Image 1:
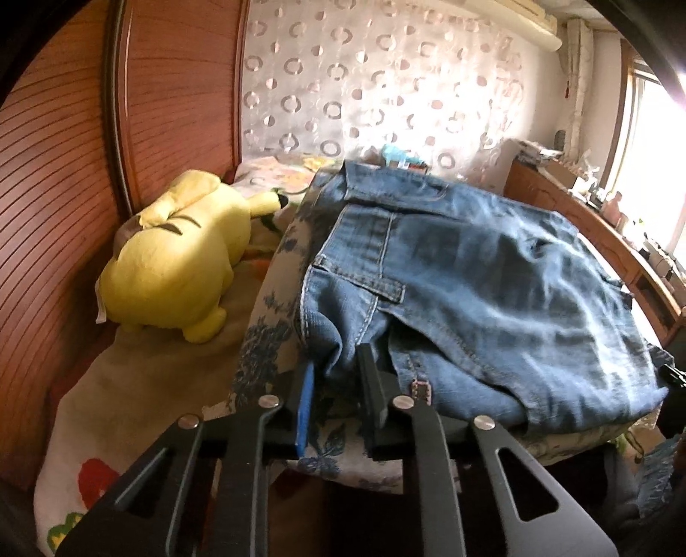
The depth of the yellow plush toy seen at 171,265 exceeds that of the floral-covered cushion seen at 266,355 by 6.2 inches.
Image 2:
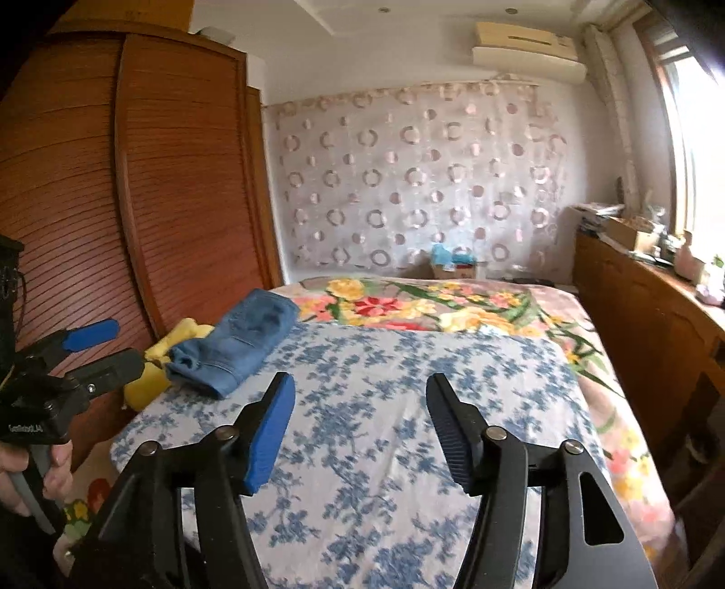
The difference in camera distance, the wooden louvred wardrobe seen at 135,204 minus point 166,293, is -6.8 inches.
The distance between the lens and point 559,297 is 47.0 inches.
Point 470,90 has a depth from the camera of 56.6 inches.
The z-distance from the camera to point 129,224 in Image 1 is 12.5 inches.
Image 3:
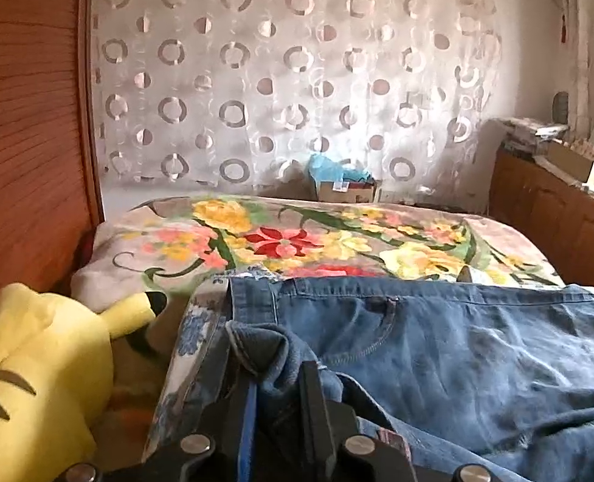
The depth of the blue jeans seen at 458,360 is 12.5 inches.
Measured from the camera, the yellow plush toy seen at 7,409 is 10.8 inches away.
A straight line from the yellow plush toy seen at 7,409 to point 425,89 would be 84.9 inches long.
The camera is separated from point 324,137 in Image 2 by 73.4 inches.
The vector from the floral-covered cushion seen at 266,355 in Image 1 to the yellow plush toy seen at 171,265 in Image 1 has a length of 9.9 inches.
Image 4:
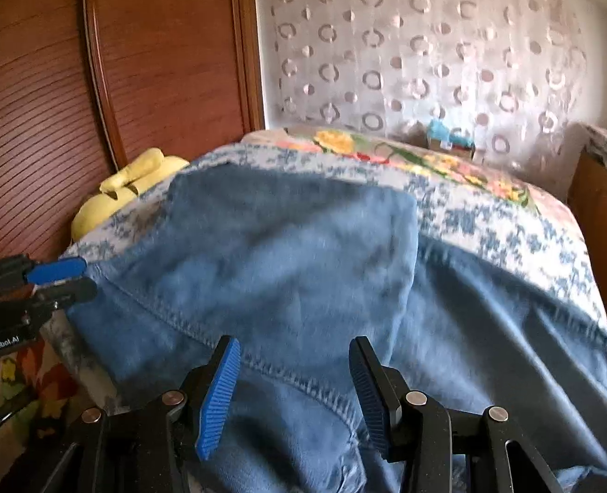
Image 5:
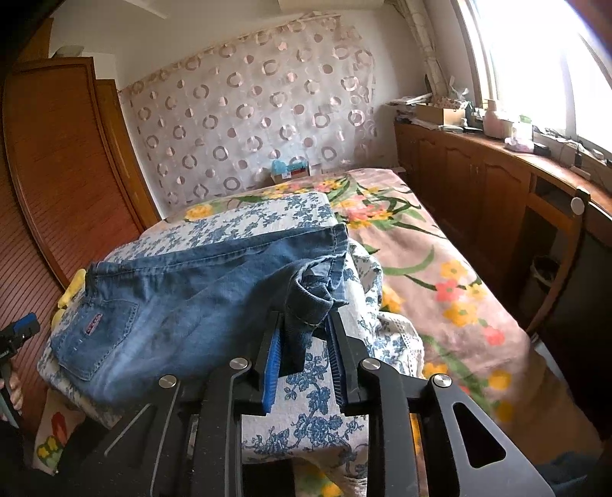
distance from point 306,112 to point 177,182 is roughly 54.8 inches
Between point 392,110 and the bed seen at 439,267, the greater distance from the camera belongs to point 392,110.
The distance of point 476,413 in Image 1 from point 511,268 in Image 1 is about 5.6 inches.
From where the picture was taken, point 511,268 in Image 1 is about 7.7 inches away.
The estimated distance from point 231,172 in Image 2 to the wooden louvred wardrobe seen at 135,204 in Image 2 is 21.0 inches.
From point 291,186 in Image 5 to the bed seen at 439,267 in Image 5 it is 41.1 inches.
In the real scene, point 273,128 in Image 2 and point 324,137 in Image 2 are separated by 18.1 inches, point to point.
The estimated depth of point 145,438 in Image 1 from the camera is 10.4 inches.
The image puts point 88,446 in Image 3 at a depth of 14.5 inches.
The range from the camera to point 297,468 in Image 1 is 4.3 inches.
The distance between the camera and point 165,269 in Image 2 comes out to 30.6 inches.
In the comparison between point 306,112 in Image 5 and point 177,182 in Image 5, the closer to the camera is point 306,112 in Image 5.
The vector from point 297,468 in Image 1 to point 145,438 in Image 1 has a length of 12.9 inches.
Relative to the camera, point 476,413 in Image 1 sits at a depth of 4.4 inches.
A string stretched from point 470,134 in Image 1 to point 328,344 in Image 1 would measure 88.8 inches.
